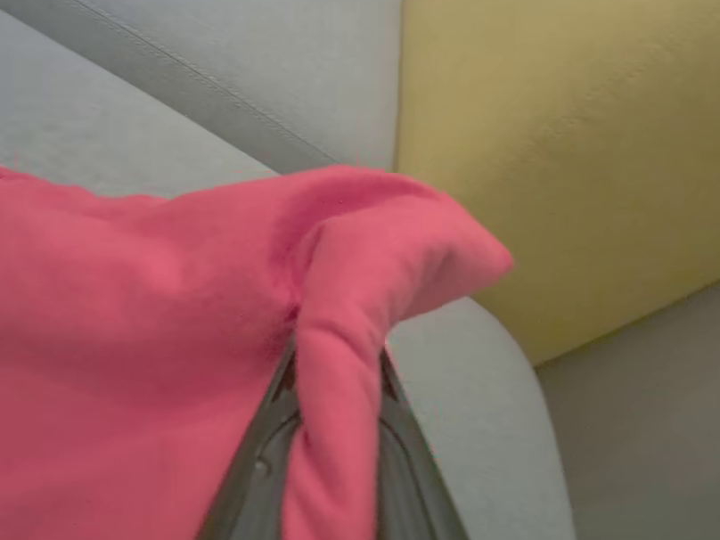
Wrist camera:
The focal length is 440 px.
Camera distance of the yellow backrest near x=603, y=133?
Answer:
It's roughly 39.4 centimeters from the lens.
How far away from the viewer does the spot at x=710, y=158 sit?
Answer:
Approximately 40.5 centimeters.
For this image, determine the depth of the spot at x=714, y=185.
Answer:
42.1 centimeters from the camera.
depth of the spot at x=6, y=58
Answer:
About 27.0 centimeters.
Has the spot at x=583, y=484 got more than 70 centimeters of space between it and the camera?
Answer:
no
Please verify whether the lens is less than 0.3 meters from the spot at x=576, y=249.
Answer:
no
